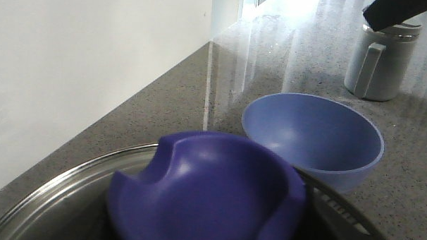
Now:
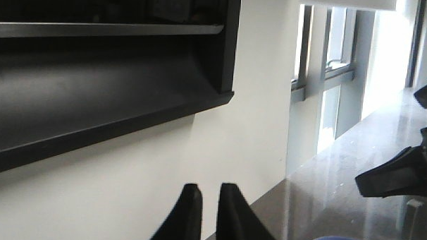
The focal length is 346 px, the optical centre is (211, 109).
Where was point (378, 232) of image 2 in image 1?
[323, 91]
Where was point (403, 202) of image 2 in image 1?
[358, 51]
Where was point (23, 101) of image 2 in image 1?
out of view
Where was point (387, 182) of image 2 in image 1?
moved
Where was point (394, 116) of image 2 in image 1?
out of view
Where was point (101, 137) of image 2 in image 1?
out of view
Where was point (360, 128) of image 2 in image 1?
out of view
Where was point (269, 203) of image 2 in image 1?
[191, 69]
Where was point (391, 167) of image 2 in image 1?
moved
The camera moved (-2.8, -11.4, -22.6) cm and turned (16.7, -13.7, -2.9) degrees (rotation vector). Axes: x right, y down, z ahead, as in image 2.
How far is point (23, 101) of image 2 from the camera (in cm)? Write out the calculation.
Match in image 1: out of view, so can't triangulate
Depth by eye: about 32.9 cm
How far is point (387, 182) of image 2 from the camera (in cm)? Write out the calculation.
Match in image 1: it moved, so can't triangulate
Depth by eye: about 37.1 cm
